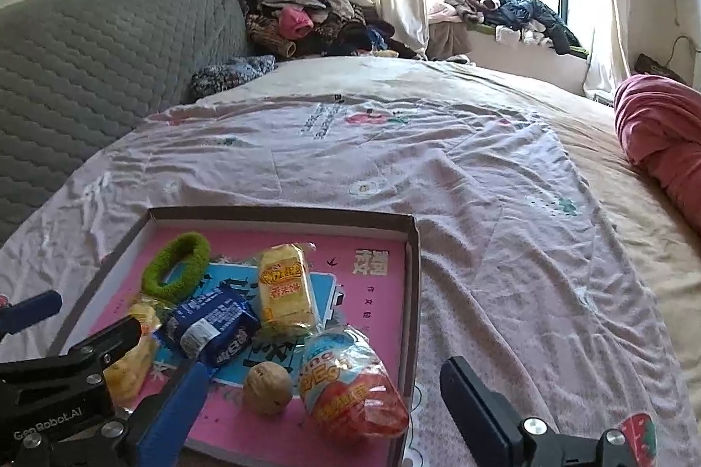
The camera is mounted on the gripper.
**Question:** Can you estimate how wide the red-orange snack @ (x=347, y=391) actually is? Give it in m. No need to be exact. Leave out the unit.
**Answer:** 0.05

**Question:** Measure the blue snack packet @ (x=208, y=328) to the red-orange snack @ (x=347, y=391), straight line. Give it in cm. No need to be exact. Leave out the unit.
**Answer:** 12

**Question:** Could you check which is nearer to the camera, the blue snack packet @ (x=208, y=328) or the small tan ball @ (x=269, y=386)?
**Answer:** small tan ball

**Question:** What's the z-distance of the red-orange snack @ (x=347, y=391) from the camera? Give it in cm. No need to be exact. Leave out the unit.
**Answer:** 16

